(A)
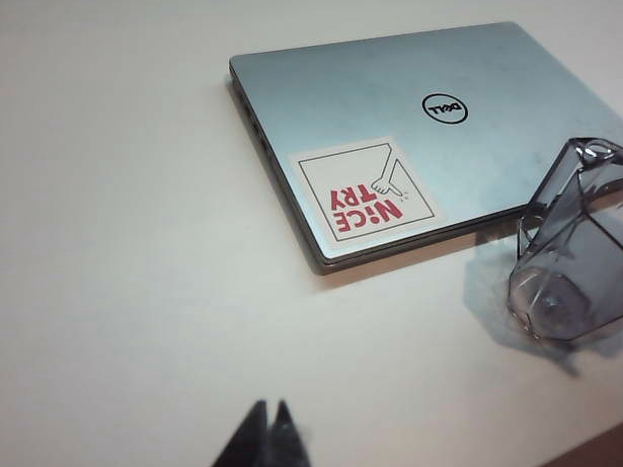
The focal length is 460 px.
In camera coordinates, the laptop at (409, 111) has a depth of 39.3 centimetres.
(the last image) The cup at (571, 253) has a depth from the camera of 25.4 centimetres.
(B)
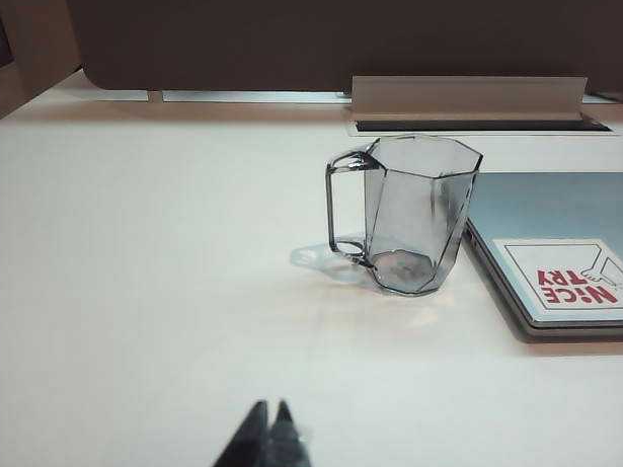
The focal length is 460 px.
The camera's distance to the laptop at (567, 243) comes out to 37.5 centimetres.
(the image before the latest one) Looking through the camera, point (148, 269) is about 29.9 centimetres away.
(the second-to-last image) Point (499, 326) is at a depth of 30.1 centimetres.
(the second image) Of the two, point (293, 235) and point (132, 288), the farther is point (293, 235).
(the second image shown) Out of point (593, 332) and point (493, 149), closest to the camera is point (593, 332).
